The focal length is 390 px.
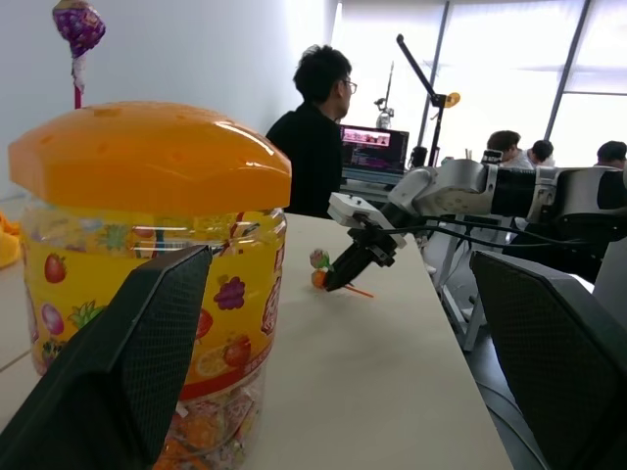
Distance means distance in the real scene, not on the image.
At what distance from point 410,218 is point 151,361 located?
0.432 meters

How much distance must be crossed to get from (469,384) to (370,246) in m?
0.179

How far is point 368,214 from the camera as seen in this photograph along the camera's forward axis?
455 mm

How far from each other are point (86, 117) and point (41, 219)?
0.159ft

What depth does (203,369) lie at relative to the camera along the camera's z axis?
18.6 cm

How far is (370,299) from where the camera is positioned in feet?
1.704

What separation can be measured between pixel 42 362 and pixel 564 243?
0.441 metres

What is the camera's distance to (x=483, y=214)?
425 mm

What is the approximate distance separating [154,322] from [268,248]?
12.8 centimetres

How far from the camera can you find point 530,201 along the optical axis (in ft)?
1.319

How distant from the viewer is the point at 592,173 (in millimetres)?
363

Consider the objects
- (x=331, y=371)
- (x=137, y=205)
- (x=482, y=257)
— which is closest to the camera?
(x=482, y=257)

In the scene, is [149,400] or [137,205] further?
[137,205]

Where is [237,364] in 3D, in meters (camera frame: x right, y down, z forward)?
(-0.037, 0.067, 0.201)

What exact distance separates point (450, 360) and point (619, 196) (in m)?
0.225

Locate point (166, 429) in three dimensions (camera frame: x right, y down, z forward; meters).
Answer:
(-0.027, 0.037, 0.073)

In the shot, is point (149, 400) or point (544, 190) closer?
point (149, 400)

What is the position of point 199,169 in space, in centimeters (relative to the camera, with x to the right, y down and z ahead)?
(-4.5, -2.7, 15.9)

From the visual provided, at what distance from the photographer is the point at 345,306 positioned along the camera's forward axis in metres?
0.486

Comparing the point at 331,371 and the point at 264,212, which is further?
the point at 331,371

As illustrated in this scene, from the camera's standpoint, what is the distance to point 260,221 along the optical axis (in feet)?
0.620

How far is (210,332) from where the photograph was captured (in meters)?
0.180

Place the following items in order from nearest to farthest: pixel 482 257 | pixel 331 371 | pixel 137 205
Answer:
1. pixel 482 257
2. pixel 137 205
3. pixel 331 371
